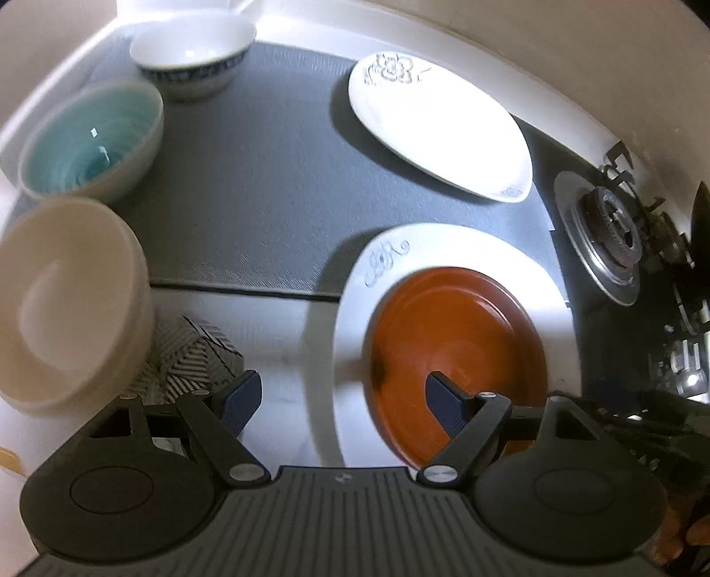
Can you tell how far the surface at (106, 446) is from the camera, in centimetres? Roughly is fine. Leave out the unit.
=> 6
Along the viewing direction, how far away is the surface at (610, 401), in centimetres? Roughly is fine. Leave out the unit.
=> 26
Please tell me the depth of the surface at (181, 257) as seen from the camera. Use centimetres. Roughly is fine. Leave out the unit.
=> 20
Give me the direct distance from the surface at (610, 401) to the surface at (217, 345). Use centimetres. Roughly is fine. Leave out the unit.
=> 38
